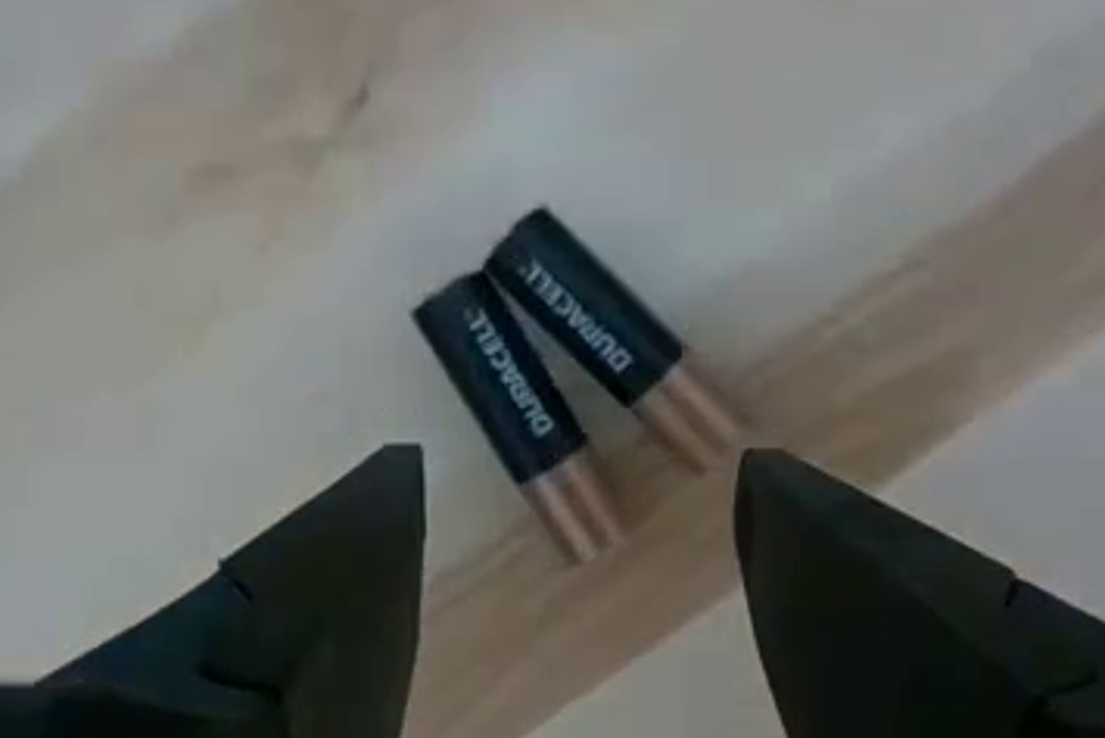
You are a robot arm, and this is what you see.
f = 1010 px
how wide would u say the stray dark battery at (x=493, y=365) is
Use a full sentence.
A grasp on the stray dark battery at (x=493, y=365) requires a jaw opening of about 1.3 cm.

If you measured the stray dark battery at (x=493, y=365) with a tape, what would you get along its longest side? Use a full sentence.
The actual length of the stray dark battery at (x=493, y=365) is close to 4.8 cm.

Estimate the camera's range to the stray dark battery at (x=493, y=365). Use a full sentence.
Looking through the camera, the stray dark battery at (x=493, y=365) is about 15.7 cm away.

